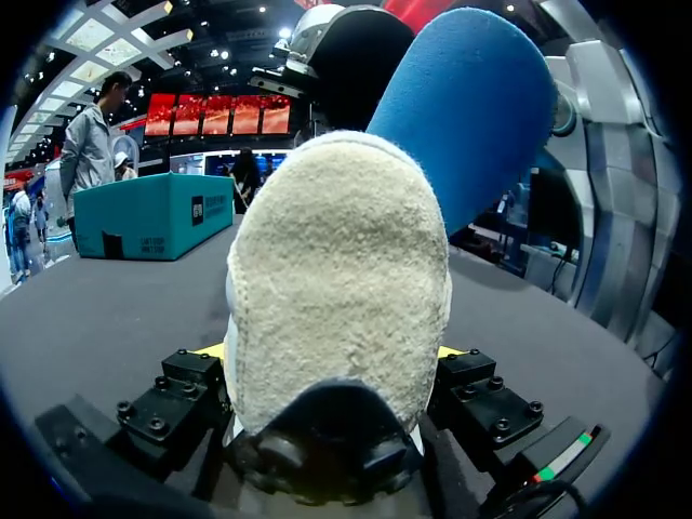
<question>the depth at pixel <402, 341> in metres?</question>
<answer>It's roughly 0.05m from the lens.</answer>
<question>Distance of pixel <203, 160> from the lens in metres?</question>
<answer>The depth is 4.29m.</answer>
<question>What is the distance between the camera and pixel <184, 159> in metres?</question>
<answer>Around 4.16m.</answer>
<question>distance camera pixel <209, 105>
[metres]</question>
<answer>Its depth is about 3.92m.</answer>
